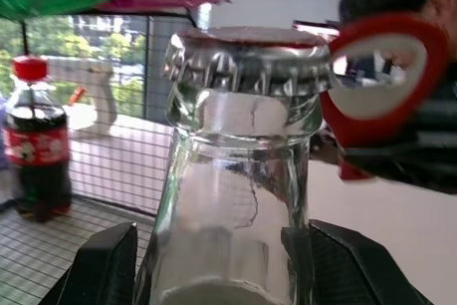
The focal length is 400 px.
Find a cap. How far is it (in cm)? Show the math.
Pixel: (272, 62)
Endpoints: (166, 55), (330, 65)
Size in the image = √((330 − 166)² + (65 − 55)²) = 164 px
Physical size ≈ 3.3 cm
Depth = focal length × physical size ÷ size in the image = 400 × 3.3 ÷ 164 = 8.0 cm
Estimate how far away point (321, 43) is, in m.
0.08
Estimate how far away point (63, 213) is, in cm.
40.9
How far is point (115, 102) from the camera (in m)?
0.63
